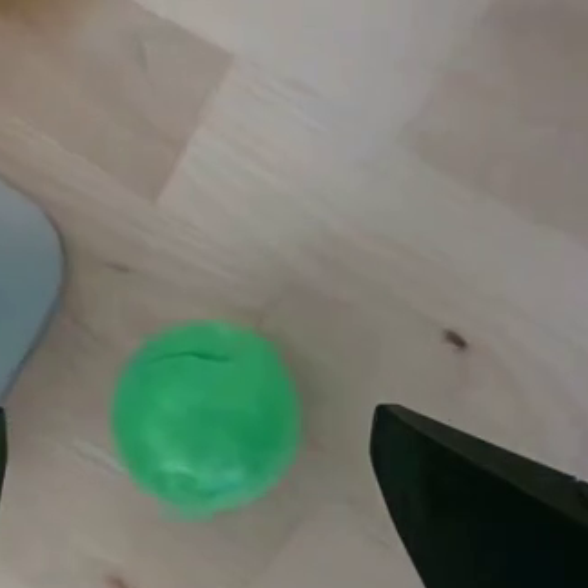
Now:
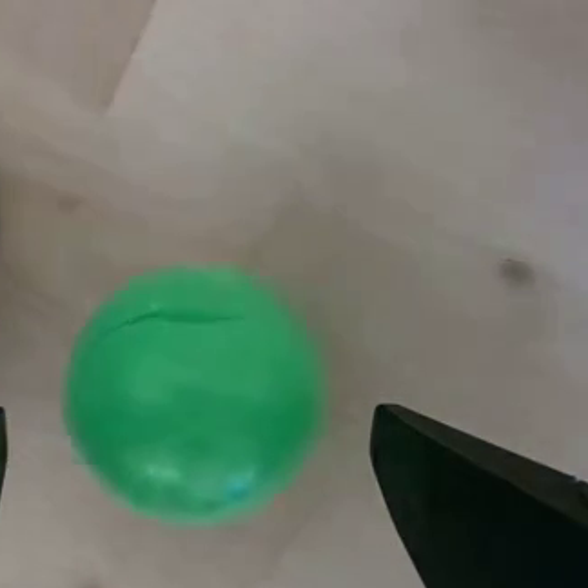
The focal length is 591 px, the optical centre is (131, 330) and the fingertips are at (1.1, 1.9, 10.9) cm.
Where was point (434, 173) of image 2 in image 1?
[397, 263]
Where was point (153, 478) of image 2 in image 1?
[169, 472]
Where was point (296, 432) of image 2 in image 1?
[274, 441]
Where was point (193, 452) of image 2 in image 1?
[199, 454]
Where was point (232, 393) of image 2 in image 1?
[228, 407]
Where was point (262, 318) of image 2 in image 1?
[255, 358]
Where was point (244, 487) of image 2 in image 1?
[235, 481]
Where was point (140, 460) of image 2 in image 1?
[161, 458]
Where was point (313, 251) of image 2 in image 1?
[305, 315]
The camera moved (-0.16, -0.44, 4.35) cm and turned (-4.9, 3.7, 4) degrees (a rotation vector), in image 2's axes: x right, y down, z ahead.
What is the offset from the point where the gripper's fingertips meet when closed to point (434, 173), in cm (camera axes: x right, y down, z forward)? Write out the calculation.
Match in image 1: (397, 263)
Lens distortion: small
Corrected for the turn = (397, 263) rotated by (4.9, -3.7, -4) degrees = (349, 197)
Shift in x = 349 - 434 = -85 px
Pixels from centre = 349 - 131 = 218 px
Depth = (focal length · move right - pixels from centre · move ahead) / shift = (591 · (-0.16) - 218 · 4.35) / (-85) = (-94.56 - 948.3) / (-85) = -1042.86 / (-85) = 12.3 cm
Right of the camera = (x - centre x) · depth / focal length = (434 - 131) · 12.3 / 591 = 6.3 cm
Down from the camera = (y - centre y) · depth / focal length = (173 - 330) · 12.3 / 591 = -3.3 cm
Offset = (right, down, depth) - fingertips = (6.3, -3.3, 12.3) - (1.1, 1.9, 10.9) = (5.2, -5.2, 1.4) cm
Would closing now pinch that exact spot? no
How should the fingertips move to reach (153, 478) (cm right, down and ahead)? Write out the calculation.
Match in image 1: (169, 472)
Lens distortion: small
Corrected for the turn = (169, 472) rotated by (4.9, -3.7, -4) degrees = (138, 418)
Shift in y = 418 - 478 = -60 px
Pixels from centre = 418 - 330 = 88 px
Depth = (focal length · move down - pixels from centre · move ahead) / shift = (591 · (-0.44) - 88 · 4.35) / (-60) = (-260.04 - 382.8) / (-60) = -642.84 / (-60) = 10.7 cm
Right of the camera = (x - centre x) · depth / focal length = (153 - 131) · 10.7 / 591 = 0.4 cm
Down from the camera = (y - centre y) · depth / focal length = (478 - 330) · 10.7 / 591 = 2.7 cm
Offset = (right, down, depth) - fingertips = (0.4, 2.7, 10.7) - (1.1, 1.9, 10.9) = (-0.7, 0.8, -0.2) cm
Would closing now pinch that exact spot? yes
